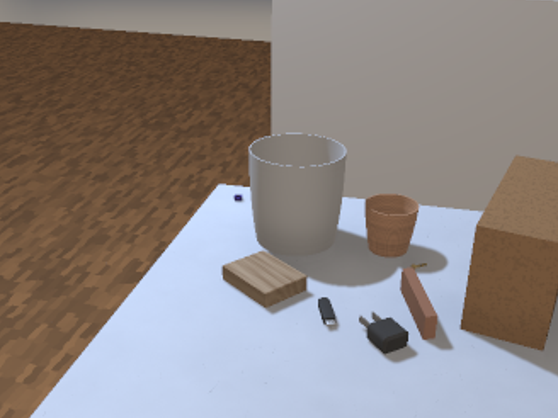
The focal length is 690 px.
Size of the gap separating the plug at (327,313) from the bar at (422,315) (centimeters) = 7.0
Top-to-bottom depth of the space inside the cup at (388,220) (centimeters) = 4.6
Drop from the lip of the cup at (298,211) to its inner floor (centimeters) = 9.4
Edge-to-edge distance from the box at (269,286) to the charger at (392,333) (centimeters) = 7.3
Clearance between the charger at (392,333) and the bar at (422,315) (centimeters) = 1.8
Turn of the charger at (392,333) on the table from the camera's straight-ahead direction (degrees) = 28
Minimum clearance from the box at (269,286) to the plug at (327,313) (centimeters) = 2.3
